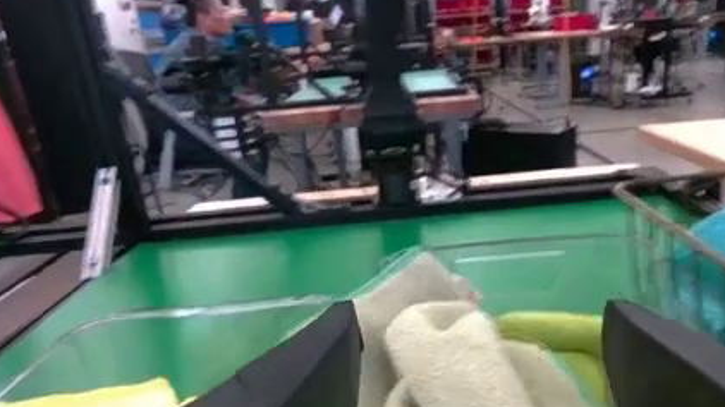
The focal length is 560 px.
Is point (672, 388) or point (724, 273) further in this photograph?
point (724, 273)

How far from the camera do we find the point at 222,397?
0.069 m

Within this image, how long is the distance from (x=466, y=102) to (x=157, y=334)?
196.5 centimetres

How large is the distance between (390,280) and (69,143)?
3637 millimetres

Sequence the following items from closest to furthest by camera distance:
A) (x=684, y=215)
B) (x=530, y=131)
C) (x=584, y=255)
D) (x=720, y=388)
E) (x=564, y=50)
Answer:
(x=720, y=388)
(x=584, y=255)
(x=684, y=215)
(x=530, y=131)
(x=564, y=50)

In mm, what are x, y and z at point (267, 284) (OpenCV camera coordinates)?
(-103, 89, 623)

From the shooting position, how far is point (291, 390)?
0.070 metres

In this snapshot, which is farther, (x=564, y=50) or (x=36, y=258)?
(x=564, y=50)

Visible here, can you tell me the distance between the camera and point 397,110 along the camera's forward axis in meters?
0.720

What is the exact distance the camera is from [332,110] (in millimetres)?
2276

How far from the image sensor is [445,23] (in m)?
4.995

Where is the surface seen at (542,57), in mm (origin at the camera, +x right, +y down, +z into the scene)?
(1617, -1308, 4934)

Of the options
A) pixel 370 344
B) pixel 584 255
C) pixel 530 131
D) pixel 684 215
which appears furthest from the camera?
pixel 530 131

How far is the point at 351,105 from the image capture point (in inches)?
92.57

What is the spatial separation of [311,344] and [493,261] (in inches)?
11.77

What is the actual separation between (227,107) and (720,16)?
14.823ft

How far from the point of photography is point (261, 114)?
7.705 ft

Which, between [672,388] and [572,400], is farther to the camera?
[572,400]

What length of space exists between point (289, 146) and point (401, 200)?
166.0cm

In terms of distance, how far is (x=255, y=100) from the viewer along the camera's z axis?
8.276 ft

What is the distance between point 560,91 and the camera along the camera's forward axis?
194.44 inches

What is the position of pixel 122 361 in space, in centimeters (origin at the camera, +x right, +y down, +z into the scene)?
(-14.1, 9.4, 34.1)

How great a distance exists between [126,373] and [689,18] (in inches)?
220.59
